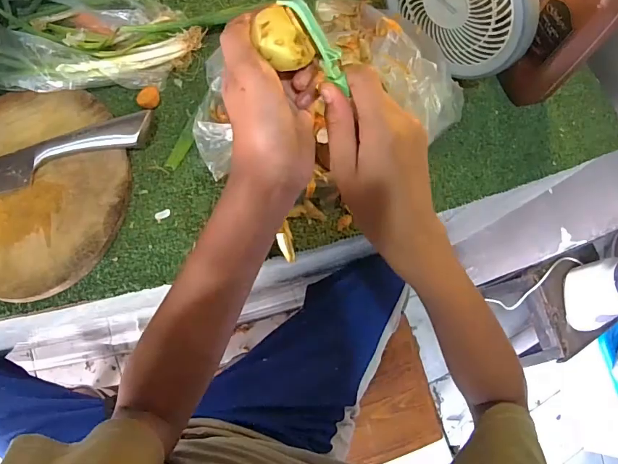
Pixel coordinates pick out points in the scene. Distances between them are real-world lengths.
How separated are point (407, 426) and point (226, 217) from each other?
1012 millimetres

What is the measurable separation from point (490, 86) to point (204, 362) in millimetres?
475

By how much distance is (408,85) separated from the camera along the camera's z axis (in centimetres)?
40.0

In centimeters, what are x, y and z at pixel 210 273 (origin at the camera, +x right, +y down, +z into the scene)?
(-6.6, 2.9, 29.4)

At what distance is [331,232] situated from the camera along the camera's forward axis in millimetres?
439

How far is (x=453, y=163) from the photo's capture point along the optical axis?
48.7cm

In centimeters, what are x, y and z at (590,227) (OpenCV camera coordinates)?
(57.5, 0.8, 78.3)

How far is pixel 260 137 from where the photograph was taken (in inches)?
10.62

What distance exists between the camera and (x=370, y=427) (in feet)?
3.612

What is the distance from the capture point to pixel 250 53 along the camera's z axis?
0.263 metres

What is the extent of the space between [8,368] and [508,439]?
0.762 m

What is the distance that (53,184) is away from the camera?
1.281ft

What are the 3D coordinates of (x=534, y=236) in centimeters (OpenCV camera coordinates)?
(53.0, 2.2, 95.7)

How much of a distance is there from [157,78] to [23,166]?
173mm

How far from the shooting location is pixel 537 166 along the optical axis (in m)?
0.504

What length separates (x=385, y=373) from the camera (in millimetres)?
1135
